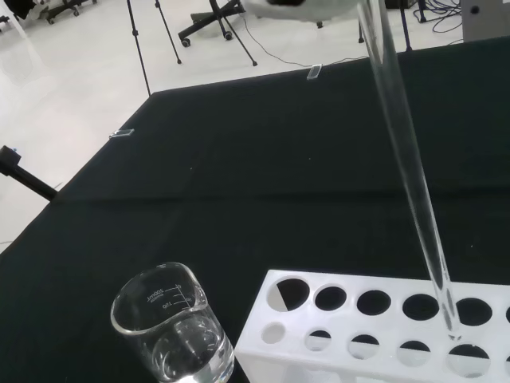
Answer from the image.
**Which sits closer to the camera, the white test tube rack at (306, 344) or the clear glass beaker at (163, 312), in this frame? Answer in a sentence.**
Of the white test tube rack at (306, 344) and the clear glass beaker at (163, 312), the lower depth value goes to the white test tube rack.

